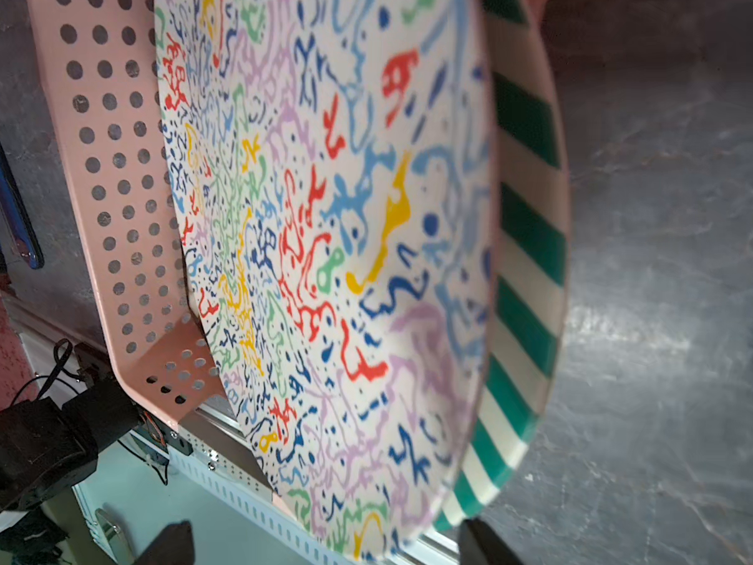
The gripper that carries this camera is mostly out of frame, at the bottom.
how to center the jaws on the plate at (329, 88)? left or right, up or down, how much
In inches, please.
Right: 0.1 inches, then up: 3.4 inches
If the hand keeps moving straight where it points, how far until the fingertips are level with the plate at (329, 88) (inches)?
Approximately 2.4 inches
